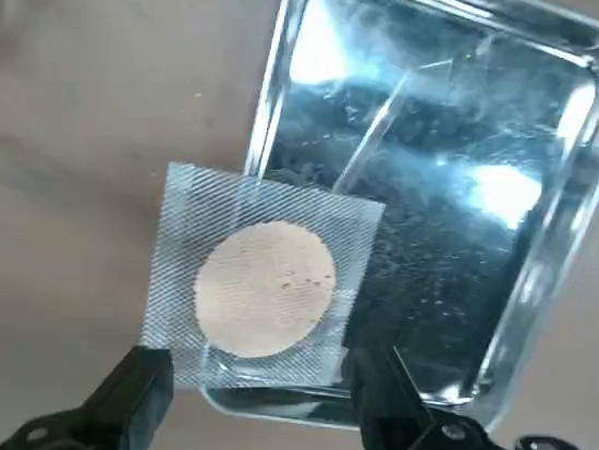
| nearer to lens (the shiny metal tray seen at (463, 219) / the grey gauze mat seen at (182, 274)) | The grey gauze mat. |
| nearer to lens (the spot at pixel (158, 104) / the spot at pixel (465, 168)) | The spot at pixel (158, 104). |
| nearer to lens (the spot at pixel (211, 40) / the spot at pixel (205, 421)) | The spot at pixel (211, 40). |
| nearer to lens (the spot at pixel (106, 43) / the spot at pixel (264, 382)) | The spot at pixel (106, 43). |
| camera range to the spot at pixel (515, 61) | 9.5 in. |
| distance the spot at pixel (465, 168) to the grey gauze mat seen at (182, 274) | 6.9 in. |
